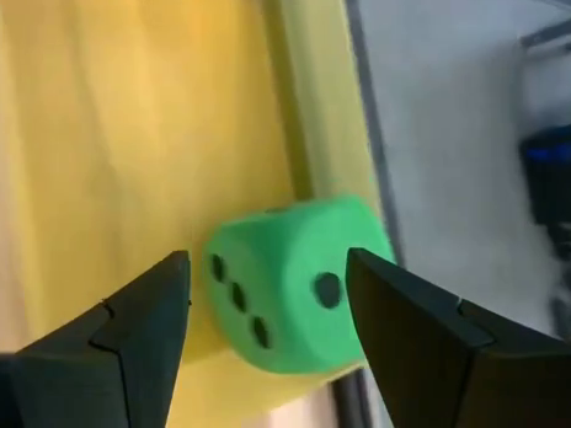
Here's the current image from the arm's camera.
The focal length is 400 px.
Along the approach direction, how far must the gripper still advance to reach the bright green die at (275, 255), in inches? 2.6 in
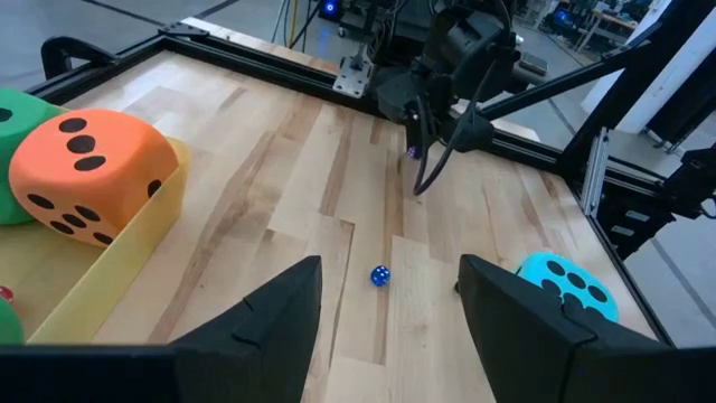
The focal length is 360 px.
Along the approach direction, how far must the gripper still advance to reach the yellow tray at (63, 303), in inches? 2.6 in
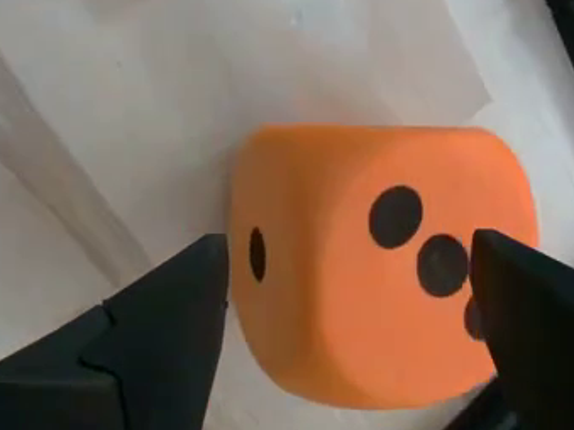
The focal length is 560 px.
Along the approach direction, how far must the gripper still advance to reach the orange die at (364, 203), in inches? 1.5 in
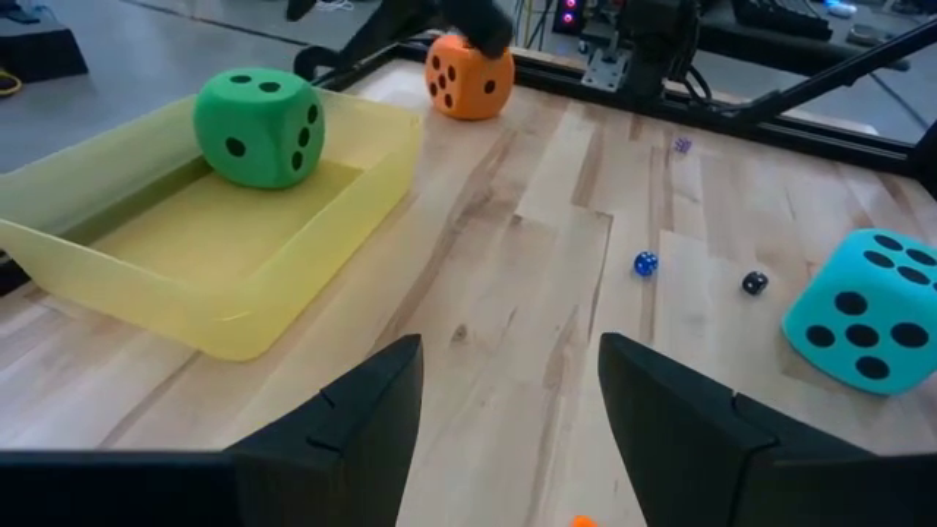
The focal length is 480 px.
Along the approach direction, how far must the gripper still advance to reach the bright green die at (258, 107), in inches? 11.3 in
